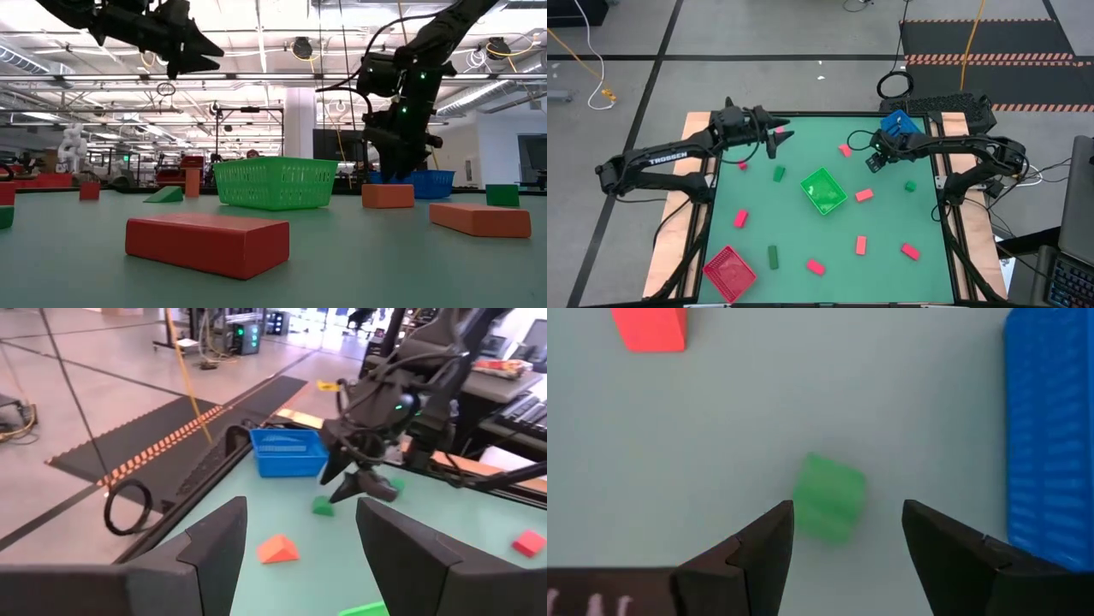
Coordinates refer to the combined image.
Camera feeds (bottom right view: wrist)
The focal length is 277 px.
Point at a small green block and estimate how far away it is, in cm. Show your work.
Location: (829, 498)
Endpoints: (812, 536), (842, 462)
Size in pixels = sqrt((842 - 812)**2 + (536 - 462)**2) = 80 px
Physical size ~ 4.1 cm
Depth = focal length * physical size / size in pixels = 277 * 4.1 / 80 = 14.2 cm
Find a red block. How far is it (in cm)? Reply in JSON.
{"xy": [649, 327], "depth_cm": 13.6}
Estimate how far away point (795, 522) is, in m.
0.140
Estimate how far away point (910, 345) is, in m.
0.150
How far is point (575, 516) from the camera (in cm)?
13.7
